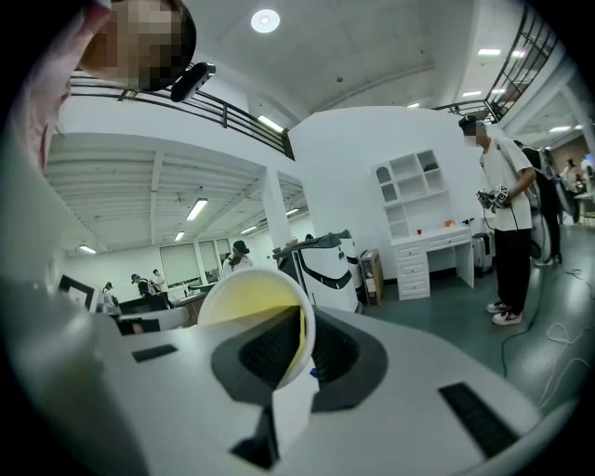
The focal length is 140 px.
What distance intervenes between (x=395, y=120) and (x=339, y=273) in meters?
2.58

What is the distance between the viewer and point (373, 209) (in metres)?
2.06

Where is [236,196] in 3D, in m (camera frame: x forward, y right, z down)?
(3.193, -1.660, -0.978)

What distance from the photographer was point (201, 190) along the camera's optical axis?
2.34m

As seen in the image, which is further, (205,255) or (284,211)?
(205,255)

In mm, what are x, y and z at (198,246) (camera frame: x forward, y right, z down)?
(4860, -4248, 431)

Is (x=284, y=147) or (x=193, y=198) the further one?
(x=284, y=147)

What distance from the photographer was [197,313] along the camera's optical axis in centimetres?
240.6

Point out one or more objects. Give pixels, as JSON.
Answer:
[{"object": "yellow cup", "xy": [248, 316]}]

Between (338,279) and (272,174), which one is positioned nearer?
(338,279)

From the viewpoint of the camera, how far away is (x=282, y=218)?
2.02m

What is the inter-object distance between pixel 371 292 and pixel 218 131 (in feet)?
9.35

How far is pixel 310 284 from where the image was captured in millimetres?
1213

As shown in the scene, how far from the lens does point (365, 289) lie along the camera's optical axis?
1623mm

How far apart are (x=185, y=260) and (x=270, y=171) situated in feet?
17.22

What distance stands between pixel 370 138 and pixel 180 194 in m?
3.53

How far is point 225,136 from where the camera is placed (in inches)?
58.28

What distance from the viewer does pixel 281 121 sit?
4016 mm
